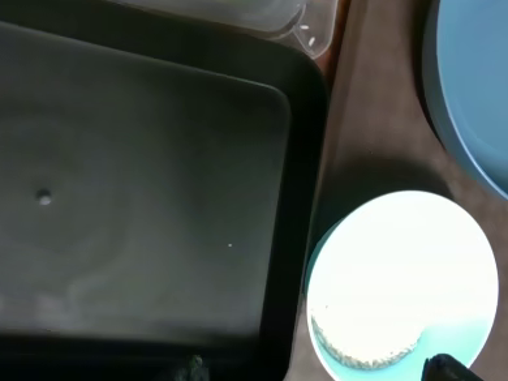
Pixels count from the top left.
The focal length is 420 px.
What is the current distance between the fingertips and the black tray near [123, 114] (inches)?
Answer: ~7.6 in.
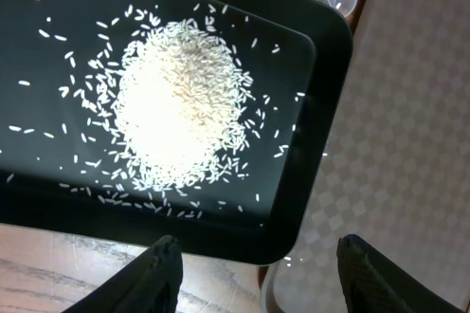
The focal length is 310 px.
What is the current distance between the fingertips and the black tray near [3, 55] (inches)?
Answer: ~8.5 in.
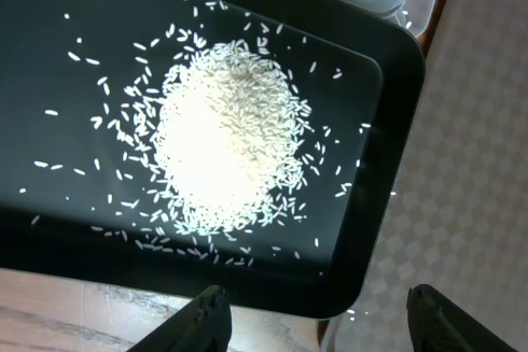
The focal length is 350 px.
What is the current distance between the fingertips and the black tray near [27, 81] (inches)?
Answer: ~8.5 in.
